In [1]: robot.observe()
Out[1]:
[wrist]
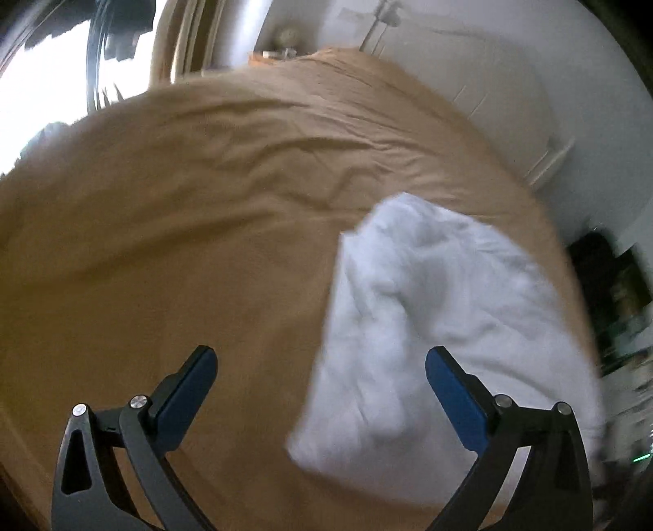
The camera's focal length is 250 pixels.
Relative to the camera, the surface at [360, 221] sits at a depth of 28.0 cm.
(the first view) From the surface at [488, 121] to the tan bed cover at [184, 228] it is 157.4 cm.
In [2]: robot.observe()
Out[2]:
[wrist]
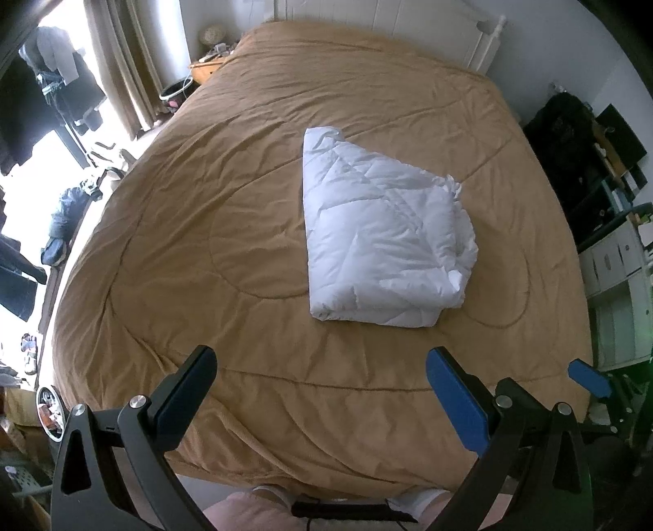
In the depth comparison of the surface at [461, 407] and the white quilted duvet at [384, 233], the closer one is the surface at [461, 407].
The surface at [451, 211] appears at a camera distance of 40.6 cm.
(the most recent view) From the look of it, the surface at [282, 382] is 39.1 cm from the camera.
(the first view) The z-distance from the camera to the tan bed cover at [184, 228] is 19.4 cm.
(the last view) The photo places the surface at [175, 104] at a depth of 113.7 cm.
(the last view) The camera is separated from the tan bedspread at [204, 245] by 46.2 cm.
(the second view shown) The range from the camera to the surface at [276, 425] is 35.4 cm.
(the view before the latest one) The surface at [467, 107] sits 99.4 cm from the camera.
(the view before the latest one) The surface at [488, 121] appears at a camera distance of 99.4 cm.
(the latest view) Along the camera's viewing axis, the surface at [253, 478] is 29.4 cm out.
